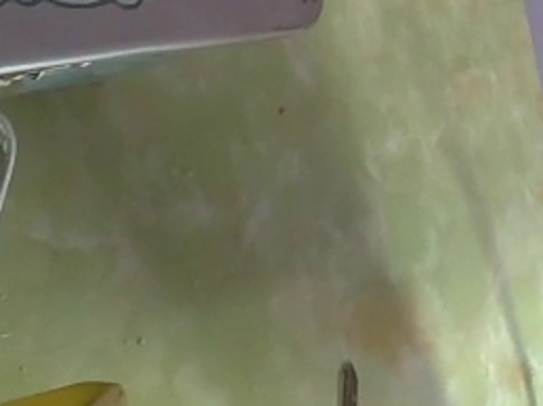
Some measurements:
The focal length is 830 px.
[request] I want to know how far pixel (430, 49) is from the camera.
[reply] About 17.4 inches
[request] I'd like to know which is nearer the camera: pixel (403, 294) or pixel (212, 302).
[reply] Pixel (212, 302)
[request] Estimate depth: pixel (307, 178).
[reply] About 13.0 inches
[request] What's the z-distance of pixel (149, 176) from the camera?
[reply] About 10.3 inches
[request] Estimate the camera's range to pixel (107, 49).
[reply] About 5.9 inches
